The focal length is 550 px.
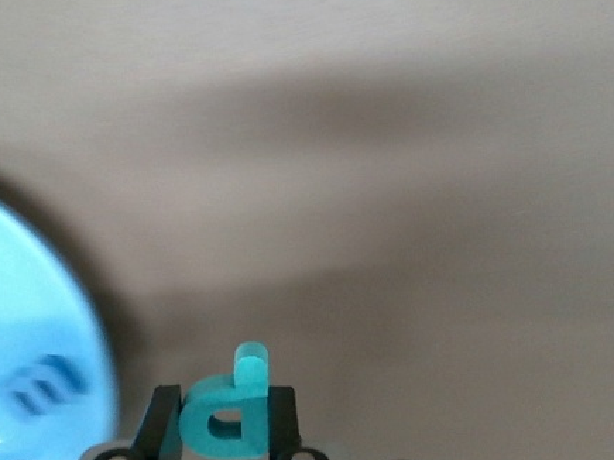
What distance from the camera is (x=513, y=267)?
229mm

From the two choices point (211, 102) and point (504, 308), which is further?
point (504, 308)

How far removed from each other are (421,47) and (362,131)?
0.04m

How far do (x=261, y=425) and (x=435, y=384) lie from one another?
0.12 meters

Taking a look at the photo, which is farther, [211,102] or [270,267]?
[270,267]

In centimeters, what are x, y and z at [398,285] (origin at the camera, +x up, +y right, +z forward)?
(-2.3, 3.8, 23.3)

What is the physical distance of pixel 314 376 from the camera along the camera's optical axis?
24.9 cm

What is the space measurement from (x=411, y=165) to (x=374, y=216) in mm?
25

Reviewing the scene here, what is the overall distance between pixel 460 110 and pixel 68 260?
0.572 ft

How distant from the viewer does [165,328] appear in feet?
0.80

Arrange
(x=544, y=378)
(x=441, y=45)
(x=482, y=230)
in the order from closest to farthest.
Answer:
(x=441, y=45) < (x=482, y=230) < (x=544, y=378)

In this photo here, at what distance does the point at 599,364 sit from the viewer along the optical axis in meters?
0.24

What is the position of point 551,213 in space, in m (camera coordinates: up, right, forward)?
(0.007, 0.095, 0.222)

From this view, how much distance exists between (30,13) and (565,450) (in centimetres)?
29.3

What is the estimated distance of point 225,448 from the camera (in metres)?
0.15

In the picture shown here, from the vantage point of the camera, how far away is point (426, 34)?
0.20 metres

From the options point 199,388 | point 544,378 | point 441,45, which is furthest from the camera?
point 544,378

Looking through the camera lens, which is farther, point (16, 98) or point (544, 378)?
point (544, 378)

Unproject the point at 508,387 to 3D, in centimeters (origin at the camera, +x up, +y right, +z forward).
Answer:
(-6.8, 8.7, 24.8)

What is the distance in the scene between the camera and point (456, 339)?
0.24m

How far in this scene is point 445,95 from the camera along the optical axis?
20.8 cm

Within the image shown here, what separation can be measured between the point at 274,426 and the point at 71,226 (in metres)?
0.14

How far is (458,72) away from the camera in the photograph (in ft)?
0.67
